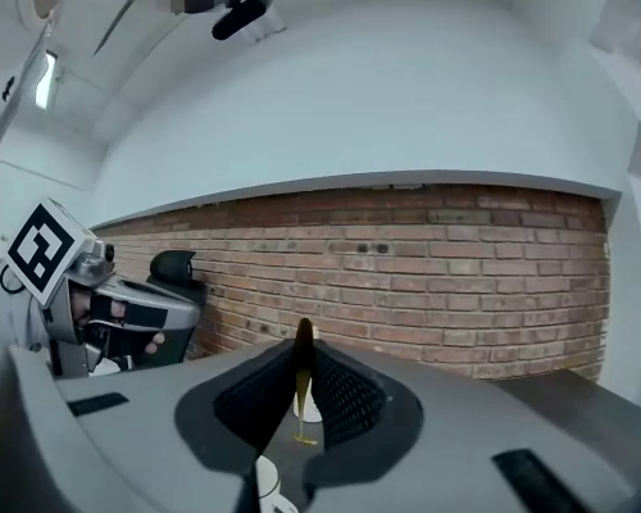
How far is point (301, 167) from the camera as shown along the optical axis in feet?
2.16

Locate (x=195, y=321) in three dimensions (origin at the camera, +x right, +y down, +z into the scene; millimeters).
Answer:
(-128, 69, 174)

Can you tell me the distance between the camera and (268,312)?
78.5 cm

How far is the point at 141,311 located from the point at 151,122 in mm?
2451

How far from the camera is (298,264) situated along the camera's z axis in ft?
2.52

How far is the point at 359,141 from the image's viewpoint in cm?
59.9

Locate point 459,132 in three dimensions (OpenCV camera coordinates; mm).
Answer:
(463, -396, 491)

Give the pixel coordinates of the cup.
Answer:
[272, 489]

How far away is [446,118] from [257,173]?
74.1cm

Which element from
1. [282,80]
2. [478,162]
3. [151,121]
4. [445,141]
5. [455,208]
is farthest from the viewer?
[151,121]

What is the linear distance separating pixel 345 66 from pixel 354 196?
0.65 metres

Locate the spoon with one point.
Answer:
(301, 352)

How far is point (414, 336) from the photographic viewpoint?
23.56 inches

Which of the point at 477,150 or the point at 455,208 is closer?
the point at 477,150

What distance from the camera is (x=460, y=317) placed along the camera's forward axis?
55.7cm

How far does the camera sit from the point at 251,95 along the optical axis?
0.82 meters

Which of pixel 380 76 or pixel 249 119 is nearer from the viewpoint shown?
pixel 380 76

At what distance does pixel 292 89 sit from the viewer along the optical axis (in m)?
0.73

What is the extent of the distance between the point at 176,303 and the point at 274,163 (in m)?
0.68
